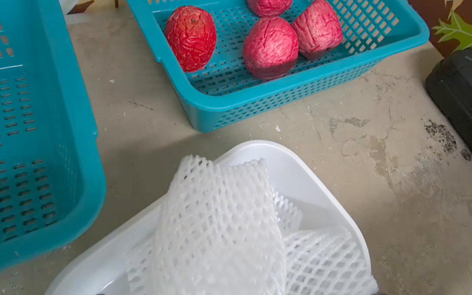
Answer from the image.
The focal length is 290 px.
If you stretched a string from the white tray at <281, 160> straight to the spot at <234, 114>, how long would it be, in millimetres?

~70 millimetres

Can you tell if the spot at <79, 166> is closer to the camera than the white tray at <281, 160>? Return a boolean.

True

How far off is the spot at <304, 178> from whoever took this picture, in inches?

Roughly 11 inches from the viewpoint.

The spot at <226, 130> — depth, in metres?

Maybe 0.36 metres.

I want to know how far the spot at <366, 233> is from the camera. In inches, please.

I'd estimate 13 inches.

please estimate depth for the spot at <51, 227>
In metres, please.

0.17 metres, roughly.

